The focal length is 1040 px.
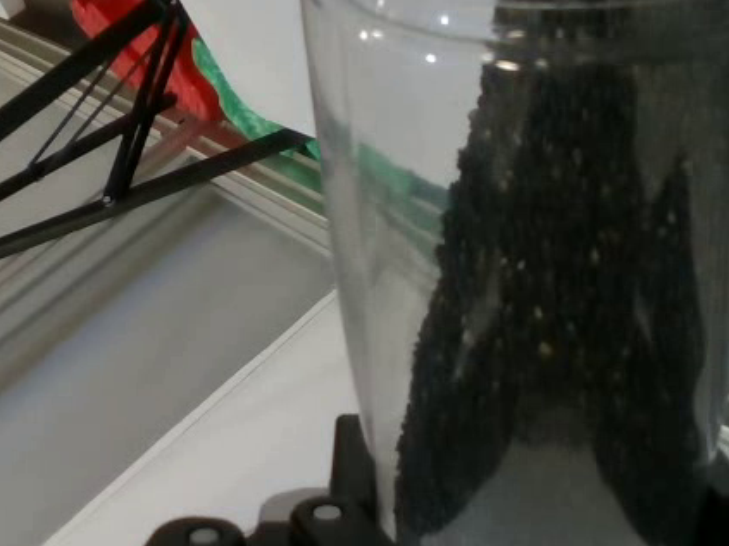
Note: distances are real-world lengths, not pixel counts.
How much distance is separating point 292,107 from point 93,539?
0.390 meters

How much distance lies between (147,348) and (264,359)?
0.485ft

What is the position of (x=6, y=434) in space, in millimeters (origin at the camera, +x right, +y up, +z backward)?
(-341, -155, -983)

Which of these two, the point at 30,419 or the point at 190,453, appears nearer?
the point at 190,453

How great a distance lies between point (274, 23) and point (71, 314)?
532 millimetres

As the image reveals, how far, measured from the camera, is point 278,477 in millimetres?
793

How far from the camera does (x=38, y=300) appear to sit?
3.557 ft

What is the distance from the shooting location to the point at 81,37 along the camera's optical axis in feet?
4.420

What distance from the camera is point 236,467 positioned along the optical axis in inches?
32.46

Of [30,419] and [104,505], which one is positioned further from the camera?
[30,419]

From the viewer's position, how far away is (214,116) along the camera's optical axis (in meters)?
1.078

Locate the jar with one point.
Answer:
[373,217]

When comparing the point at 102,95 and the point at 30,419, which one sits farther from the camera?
the point at 102,95

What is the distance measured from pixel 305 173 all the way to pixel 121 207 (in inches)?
8.62

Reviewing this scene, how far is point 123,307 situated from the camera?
1.049m

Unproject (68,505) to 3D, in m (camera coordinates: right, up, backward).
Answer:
(-0.253, -0.199, -0.884)

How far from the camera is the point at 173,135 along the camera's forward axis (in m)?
1.113

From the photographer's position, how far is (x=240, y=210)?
1080mm
